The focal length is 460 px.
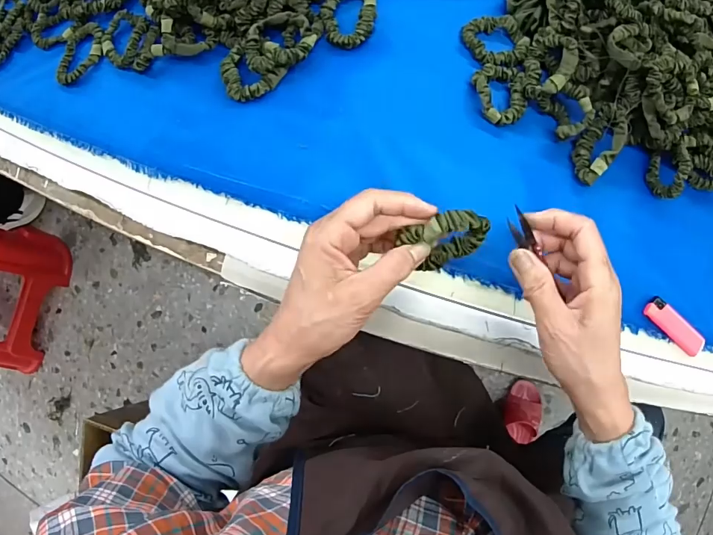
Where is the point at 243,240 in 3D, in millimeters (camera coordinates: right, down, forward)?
(-96, -21, 380)

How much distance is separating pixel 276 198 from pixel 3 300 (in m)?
1.390

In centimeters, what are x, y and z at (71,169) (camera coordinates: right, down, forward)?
(-29.0, -8.6, 38.8)

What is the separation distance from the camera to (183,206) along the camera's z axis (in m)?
0.387

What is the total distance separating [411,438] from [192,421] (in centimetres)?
29.1

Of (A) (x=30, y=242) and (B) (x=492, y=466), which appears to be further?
(A) (x=30, y=242)

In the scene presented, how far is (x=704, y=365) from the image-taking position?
14.18 inches

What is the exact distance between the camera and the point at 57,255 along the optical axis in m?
1.136

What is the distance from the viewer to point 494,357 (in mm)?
373

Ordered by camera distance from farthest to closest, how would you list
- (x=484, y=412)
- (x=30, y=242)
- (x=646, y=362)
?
1. (x=30, y=242)
2. (x=484, y=412)
3. (x=646, y=362)

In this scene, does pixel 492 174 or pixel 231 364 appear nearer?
pixel 231 364

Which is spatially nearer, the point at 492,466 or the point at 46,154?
the point at 492,466

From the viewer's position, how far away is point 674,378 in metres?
0.356

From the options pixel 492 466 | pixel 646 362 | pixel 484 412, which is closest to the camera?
pixel 492 466

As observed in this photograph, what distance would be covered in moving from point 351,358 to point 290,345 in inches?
10.73

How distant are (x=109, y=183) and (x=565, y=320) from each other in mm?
403

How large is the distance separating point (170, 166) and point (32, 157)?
0.600ft

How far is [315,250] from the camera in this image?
0.283 m

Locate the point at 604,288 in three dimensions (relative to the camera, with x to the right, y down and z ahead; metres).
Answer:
(0.152, 0.016, 0.256)

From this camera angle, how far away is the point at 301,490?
10.33 inches

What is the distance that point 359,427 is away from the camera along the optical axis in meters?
0.504

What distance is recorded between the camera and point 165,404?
327 mm

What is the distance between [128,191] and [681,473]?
159.5cm
